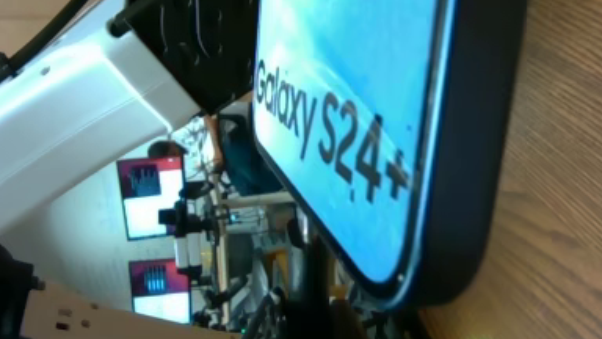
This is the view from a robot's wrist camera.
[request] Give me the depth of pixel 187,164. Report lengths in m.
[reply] 3.611 m, roughly.
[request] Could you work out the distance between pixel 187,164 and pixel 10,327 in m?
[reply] Roughly 3.372 m in a straight line.
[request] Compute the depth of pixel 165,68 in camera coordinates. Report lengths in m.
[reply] I'd say 0.213 m.
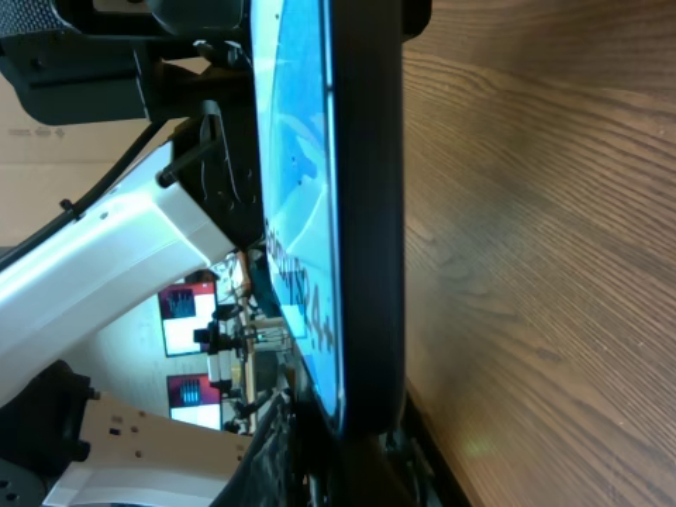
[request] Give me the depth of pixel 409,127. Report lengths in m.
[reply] 0.495 m, roughly.
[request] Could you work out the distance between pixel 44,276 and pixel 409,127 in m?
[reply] Roughly 0.379 m in a straight line.
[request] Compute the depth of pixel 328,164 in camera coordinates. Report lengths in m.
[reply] I'd say 0.057 m.
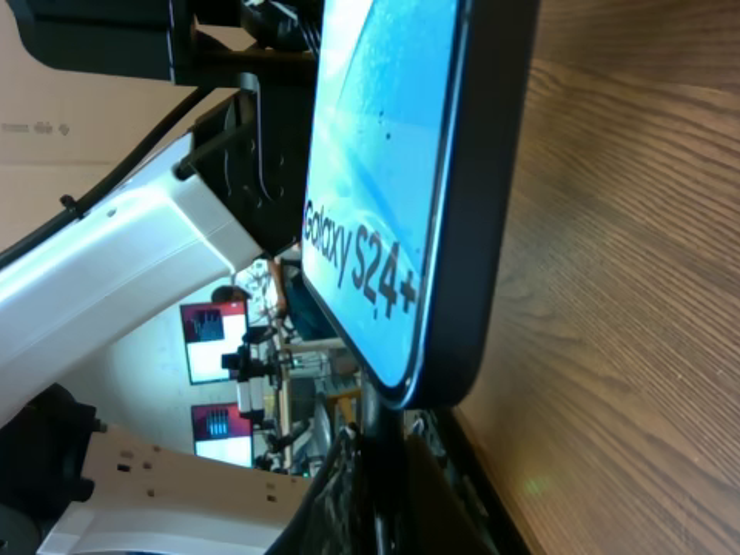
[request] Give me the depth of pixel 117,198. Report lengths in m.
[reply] 0.230 m, roughly.
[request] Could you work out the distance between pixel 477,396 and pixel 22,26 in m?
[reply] Roughly 0.432 m in a straight line.
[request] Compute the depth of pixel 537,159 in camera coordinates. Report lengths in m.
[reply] I'd say 0.364 m.
